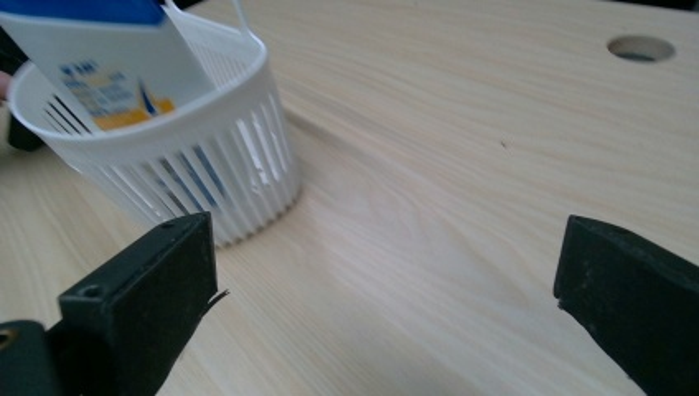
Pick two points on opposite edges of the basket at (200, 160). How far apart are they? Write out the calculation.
Physical size ≈ 10.7 cm
Edges: (80, 173), (276, 93)
Apparent size = √((276 - 80)² + (173 - 93)²) = 212 px
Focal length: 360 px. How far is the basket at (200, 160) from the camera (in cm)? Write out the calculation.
Depth = focal length · physical size / apparent size = 360 · 10.7 / 212 = 18.2 cm
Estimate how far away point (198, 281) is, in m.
0.08
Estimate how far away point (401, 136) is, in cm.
28.0
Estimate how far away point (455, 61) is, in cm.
33.8
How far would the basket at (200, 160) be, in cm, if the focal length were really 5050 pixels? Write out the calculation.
Depth = focal length · physical size / apparent size = 5050 · 10.7 / 212 = 254.9 cm
